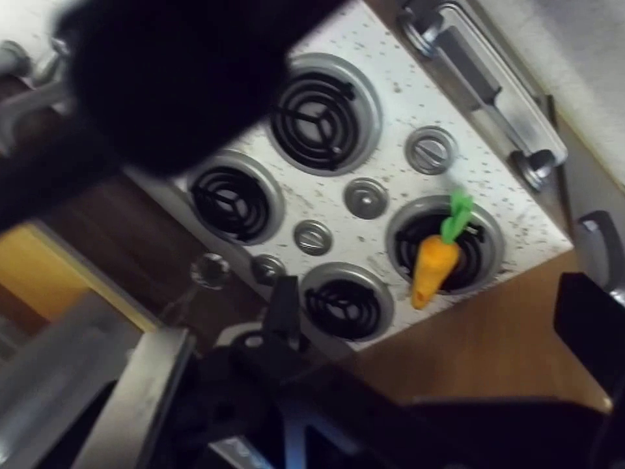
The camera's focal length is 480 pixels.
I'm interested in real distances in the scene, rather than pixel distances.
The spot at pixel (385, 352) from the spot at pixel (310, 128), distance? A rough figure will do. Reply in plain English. The real-world distance between the spot at pixel (385, 352) and the spot at pixel (310, 128) is approximately 0.29 meters.
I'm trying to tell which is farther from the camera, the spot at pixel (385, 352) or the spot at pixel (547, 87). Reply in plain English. Between the spot at pixel (385, 352) and the spot at pixel (547, 87), the one lying at greater depth is the spot at pixel (547, 87).
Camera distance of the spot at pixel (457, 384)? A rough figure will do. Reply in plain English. From where the picture was taken, the spot at pixel (457, 384) is about 0.44 meters away.
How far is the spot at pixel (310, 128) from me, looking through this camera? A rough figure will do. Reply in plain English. The spot at pixel (310, 128) is at a depth of 0.52 meters.
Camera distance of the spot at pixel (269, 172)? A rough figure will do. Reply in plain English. The spot at pixel (269, 172) lies at roughly 0.58 meters from the camera.
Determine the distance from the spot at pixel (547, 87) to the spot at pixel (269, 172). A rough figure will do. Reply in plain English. Measured in 3D, the distance from the spot at pixel (547, 87) to the spot at pixel (269, 172) is 0.66 meters.
